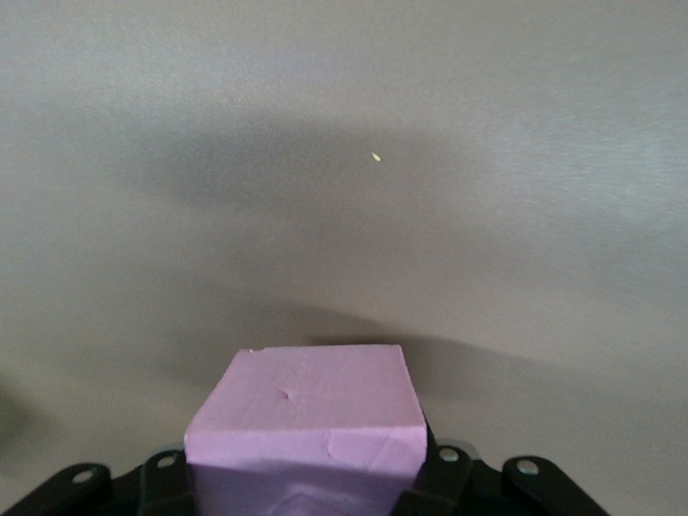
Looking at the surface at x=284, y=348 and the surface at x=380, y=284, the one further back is the surface at x=380, y=284.
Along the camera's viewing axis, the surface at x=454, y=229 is 0.17 m out.
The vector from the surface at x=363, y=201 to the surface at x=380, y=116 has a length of 0.03 m.
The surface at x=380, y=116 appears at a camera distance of 0.17 m.
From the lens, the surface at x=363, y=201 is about 0.18 m away.
